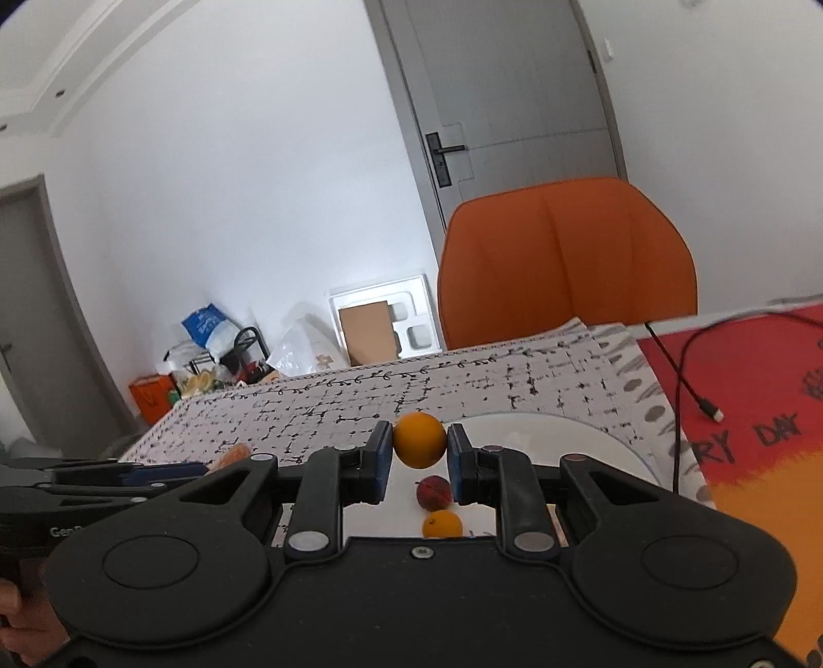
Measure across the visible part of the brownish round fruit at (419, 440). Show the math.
True size ≈ 1.9 cm
Endpoints: (419, 412), (419, 468)
Apparent size = 468 - 412 = 56 px
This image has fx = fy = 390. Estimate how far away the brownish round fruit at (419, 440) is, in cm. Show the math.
Distance = focal length · true size / apparent size = 390 · 1.9 / 56 = 13.2 cm
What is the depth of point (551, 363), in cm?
37.6
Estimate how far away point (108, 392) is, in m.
2.05
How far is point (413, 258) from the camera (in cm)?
165.2
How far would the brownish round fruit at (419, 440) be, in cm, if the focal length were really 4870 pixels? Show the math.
Distance = focal length · true size / apparent size = 4870 · 1.9 / 56 = 165.2 cm
